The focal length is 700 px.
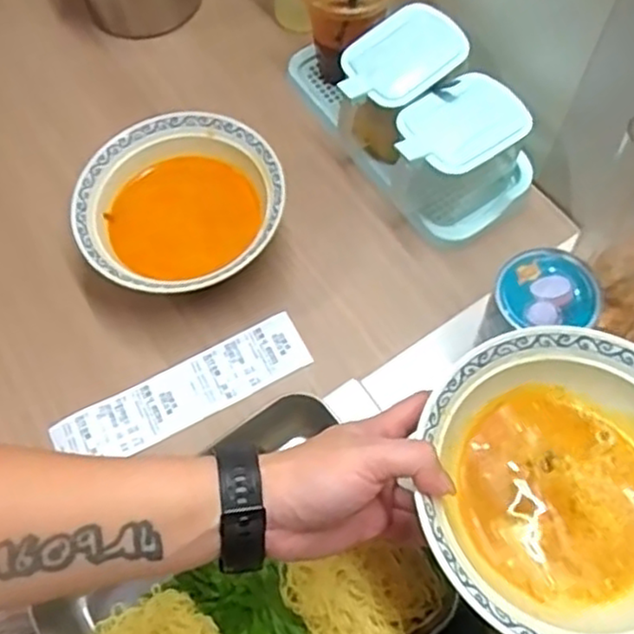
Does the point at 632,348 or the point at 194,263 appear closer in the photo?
the point at 632,348

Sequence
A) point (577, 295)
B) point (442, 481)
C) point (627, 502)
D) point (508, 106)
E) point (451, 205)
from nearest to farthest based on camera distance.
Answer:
point (442, 481)
point (627, 502)
point (577, 295)
point (508, 106)
point (451, 205)

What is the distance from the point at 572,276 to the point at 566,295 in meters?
0.015

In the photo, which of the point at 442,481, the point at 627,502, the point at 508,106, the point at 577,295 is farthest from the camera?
the point at 508,106

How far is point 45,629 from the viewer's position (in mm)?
498

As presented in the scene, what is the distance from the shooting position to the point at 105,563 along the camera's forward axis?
0.364 meters

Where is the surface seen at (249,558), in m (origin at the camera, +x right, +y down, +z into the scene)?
(-0.037, 0.134, 0.391)

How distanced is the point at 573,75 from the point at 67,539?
1.769ft

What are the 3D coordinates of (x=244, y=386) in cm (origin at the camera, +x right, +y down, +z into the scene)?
(-6.3, 6.1, 60.8)

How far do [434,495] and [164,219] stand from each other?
14.86 inches

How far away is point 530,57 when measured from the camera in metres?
0.623

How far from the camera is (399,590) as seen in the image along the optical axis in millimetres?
487

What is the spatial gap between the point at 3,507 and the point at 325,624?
0.248 meters

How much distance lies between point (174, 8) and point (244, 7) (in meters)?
0.087

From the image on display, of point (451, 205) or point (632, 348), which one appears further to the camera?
point (451, 205)

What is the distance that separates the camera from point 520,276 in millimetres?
503

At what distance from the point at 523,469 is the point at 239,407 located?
25.6 centimetres

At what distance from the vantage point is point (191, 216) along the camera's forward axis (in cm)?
64.1

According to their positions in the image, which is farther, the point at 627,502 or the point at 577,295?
the point at 577,295

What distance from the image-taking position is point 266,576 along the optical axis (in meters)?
0.510

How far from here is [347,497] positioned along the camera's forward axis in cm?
37.9

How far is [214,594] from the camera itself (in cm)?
50.7

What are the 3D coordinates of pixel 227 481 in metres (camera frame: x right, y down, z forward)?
(-0.049, 0.090, 0.383)
